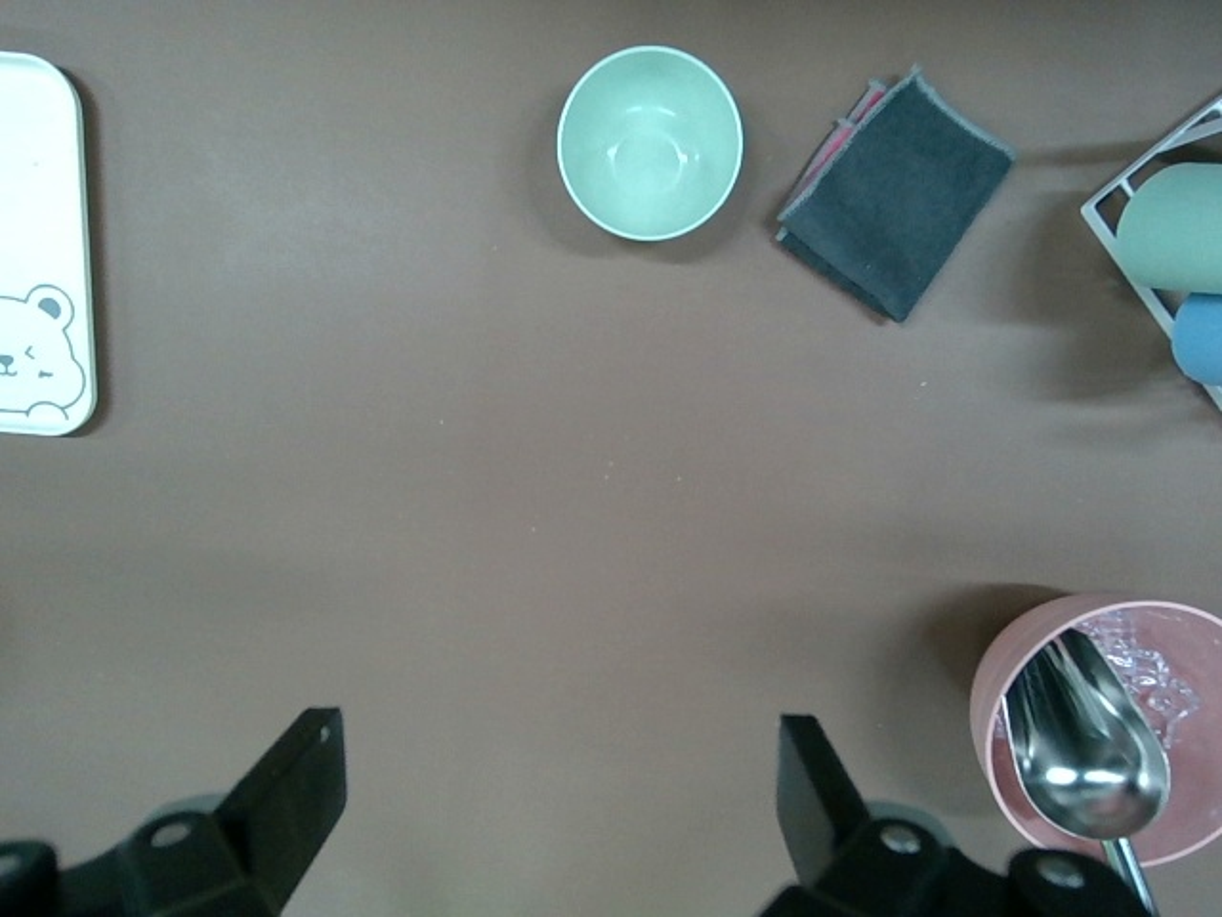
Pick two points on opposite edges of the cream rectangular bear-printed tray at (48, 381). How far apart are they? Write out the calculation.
True size ≈ 26.5 cm
Edge pixels: (47, 63), (47, 434)
Size in pixels = 434 - 63 = 371 px
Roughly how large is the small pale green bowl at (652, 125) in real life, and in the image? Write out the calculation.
True size ≈ 12.1 cm
Edge pixels: (558, 143), (741, 143)
Size in pixels = 741 - 558 = 183 px
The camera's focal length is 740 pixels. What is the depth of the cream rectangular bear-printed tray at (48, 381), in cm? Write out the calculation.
Depth = focal length · true size / size in pixels = 740 · 26.5 / 371 = 52.9 cm
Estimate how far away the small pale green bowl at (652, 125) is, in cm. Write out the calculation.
Depth = focal length · true size / size in pixels = 740 · 12.1 / 183 = 48.9 cm
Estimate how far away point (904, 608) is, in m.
0.587
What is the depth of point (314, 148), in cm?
53.1
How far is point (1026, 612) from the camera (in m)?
0.586
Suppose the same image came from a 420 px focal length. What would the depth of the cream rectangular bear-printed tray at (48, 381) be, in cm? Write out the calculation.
Depth = focal length · true size / size in pixels = 420 · 26.5 / 371 = 30.0 cm
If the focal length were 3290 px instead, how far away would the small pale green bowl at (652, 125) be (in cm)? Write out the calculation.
Depth = focal length · true size / size in pixels = 3290 · 12.1 / 183 = 217.5 cm
